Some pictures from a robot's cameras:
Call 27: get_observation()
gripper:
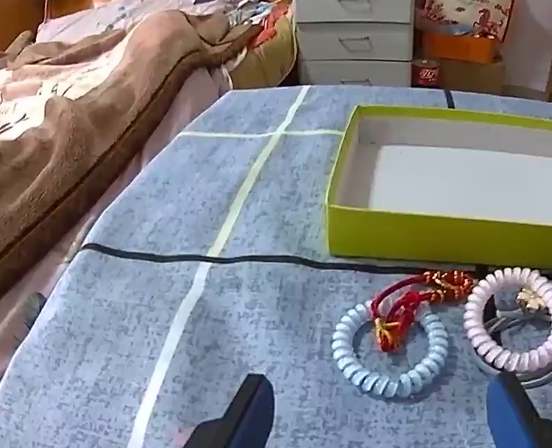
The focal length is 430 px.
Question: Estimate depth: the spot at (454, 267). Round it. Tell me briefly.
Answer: 22 cm from the camera.

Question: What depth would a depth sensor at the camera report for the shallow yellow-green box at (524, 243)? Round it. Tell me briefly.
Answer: I'd estimate 20 cm.

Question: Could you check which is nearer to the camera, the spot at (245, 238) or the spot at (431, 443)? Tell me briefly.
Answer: The spot at (431, 443) is closer to the camera.

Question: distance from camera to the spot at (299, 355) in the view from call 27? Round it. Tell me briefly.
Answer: 19 cm from the camera.

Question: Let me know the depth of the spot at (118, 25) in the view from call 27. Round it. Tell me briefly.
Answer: 147 cm from the camera.

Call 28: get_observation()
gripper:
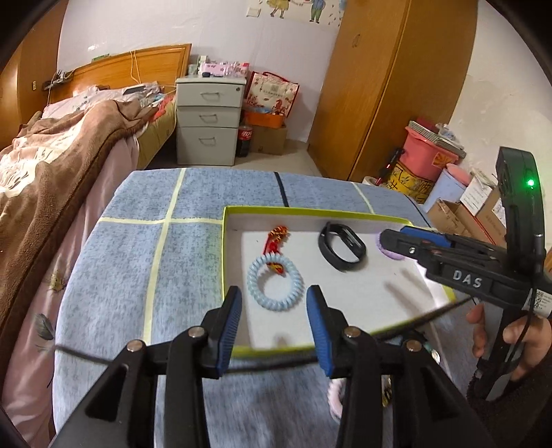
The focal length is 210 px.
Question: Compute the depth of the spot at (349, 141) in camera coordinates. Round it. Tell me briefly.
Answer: Depth: 105 cm.

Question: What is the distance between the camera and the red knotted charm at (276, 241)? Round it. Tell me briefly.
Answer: 23 cm, roughly.

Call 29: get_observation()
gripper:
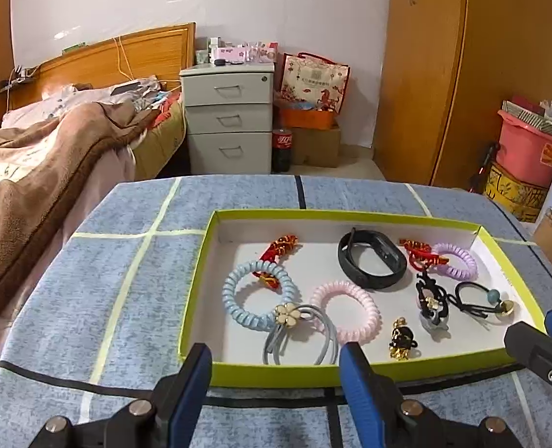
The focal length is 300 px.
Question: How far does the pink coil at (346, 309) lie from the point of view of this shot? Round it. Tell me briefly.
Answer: Looks like 21 cm.

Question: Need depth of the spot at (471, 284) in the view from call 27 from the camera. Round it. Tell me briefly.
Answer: I'd estimate 20 cm.

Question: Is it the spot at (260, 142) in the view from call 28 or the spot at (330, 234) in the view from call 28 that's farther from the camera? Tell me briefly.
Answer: The spot at (260, 142) in the view from call 28 is deeper.

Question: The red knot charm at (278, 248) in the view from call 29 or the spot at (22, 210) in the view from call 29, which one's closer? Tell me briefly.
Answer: The red knot charm at (278, 248) in the view from call 29, it seems.

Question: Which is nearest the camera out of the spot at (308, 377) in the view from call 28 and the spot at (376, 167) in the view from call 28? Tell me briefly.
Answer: It looks like the spot at (308, 377) in the view from call 28 is nearer.

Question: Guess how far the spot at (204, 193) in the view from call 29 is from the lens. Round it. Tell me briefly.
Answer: That's 35 cm.

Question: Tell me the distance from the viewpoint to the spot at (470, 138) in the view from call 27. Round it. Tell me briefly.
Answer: The camera is 32 cm from the spot at (470, 138) in the view from call 27.

